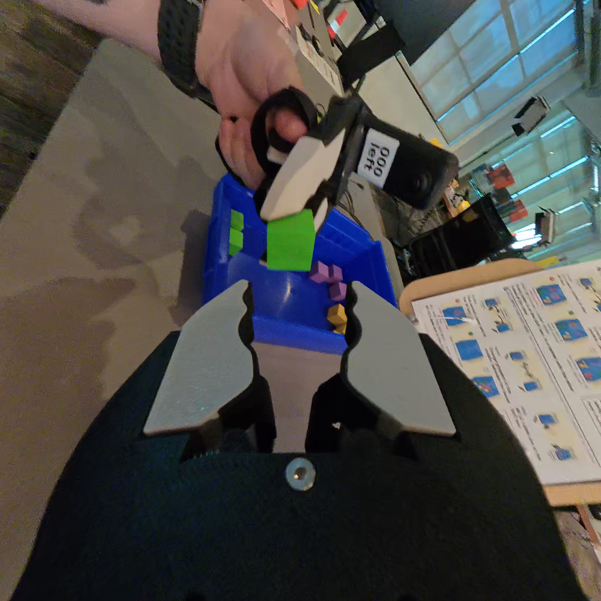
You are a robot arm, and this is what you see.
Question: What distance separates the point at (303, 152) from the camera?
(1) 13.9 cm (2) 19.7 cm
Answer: (1) 13.9 cm

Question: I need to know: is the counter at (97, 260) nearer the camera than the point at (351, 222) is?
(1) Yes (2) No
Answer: (1) Yes

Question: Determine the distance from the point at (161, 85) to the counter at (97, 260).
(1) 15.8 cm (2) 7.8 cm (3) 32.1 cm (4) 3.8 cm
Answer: (3) 32.1 cm

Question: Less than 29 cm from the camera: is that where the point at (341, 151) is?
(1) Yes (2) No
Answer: (1) Yes

